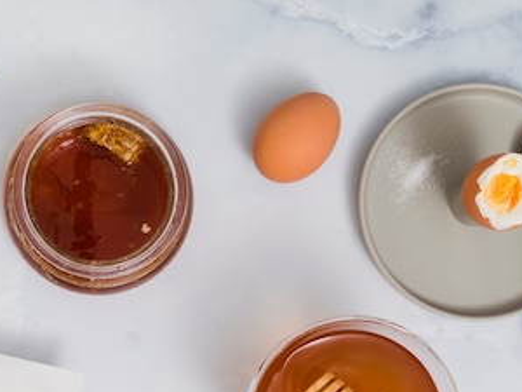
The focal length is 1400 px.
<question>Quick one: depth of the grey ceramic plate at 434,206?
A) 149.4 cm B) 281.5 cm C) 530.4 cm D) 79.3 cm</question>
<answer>D</answer>
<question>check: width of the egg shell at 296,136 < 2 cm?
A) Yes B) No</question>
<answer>B</answer>
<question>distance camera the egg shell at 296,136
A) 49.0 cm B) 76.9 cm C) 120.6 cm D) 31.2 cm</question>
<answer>B</answer>
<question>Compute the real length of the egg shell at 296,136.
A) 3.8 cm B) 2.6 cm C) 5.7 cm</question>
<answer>C</answer>
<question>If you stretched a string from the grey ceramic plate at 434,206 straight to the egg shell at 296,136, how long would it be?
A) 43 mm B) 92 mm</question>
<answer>B</answer>
